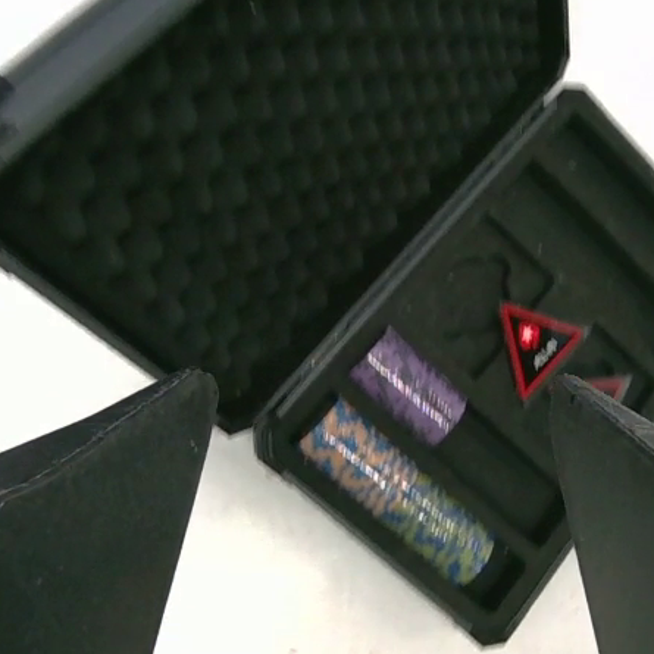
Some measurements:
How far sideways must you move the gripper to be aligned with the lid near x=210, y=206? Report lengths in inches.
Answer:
3.3 inches to the left
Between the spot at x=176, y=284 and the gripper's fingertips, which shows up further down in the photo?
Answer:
the gripper's fingertips
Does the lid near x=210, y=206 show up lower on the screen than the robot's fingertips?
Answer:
no
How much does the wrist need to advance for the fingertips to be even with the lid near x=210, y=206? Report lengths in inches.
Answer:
5.6 inches
